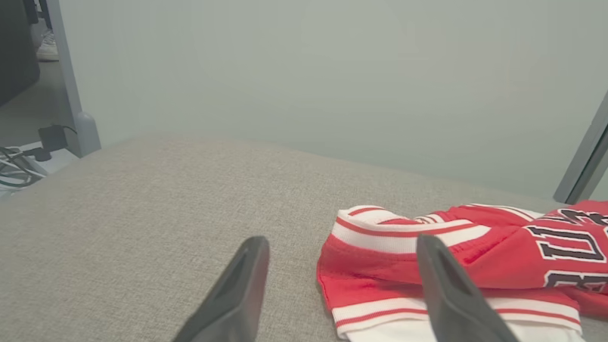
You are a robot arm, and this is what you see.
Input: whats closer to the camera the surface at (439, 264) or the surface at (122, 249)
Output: The surface at (439, 264).
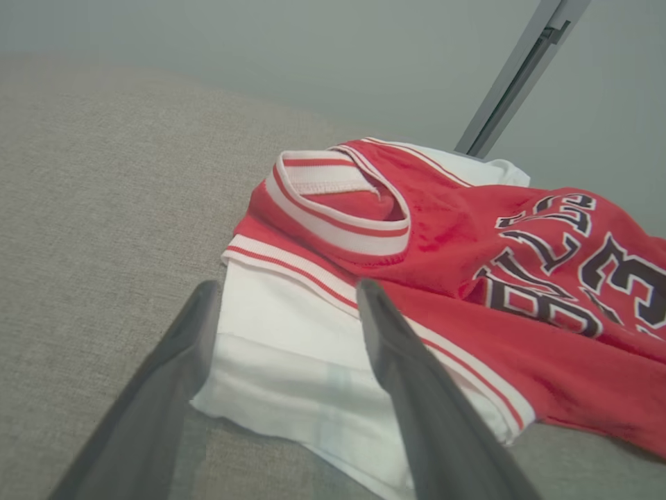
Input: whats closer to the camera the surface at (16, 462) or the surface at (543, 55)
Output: The surface at (16, 462).
